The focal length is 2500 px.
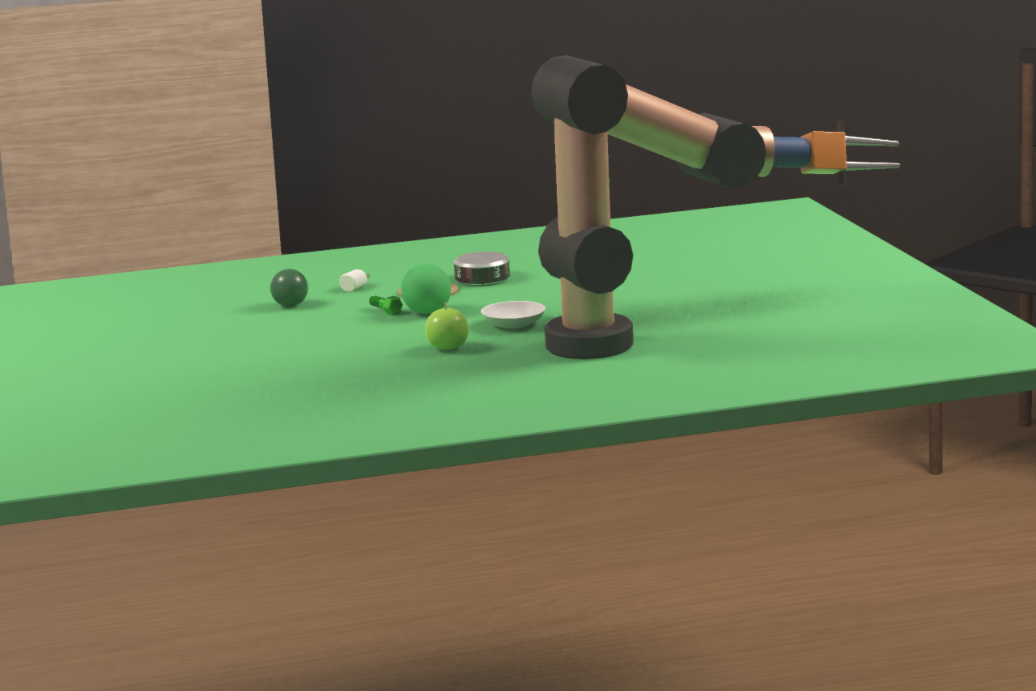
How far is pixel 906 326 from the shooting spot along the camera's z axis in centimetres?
346.3

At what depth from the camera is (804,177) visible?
20.215 feet

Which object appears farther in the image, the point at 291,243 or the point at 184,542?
the point at 291,243

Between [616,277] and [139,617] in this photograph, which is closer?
[616,277]

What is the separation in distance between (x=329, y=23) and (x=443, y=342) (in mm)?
3810

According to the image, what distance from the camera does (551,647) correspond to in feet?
14.868

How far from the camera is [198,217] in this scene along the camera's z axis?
6671 millimetres

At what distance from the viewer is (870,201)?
605.0cm

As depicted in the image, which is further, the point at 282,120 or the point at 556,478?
the point at 282,120

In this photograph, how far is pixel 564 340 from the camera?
3388 millimetres

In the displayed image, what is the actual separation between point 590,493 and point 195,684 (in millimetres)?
1166

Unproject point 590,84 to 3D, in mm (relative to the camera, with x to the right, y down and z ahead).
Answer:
(96, -344, 3291)

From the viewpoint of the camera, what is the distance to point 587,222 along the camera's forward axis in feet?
11.014

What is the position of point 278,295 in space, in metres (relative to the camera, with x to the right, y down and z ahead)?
(-0.354, -0.074, 3.698)

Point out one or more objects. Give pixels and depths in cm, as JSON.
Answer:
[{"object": "ball", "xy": [289, 287], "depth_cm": 369.2}, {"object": "can", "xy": [481, 269], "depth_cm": 377.1}]

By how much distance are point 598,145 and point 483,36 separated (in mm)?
3455

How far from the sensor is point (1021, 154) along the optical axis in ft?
17.791

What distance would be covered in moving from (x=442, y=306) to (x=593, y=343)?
1.097ft
